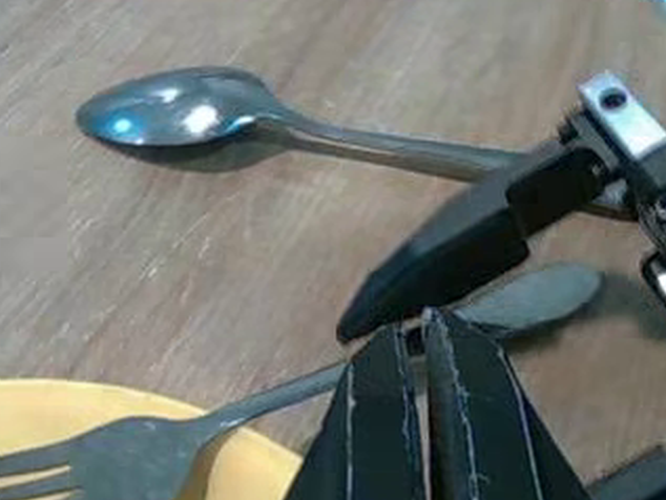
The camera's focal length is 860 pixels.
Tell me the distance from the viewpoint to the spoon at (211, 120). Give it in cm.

25.9 centimetres

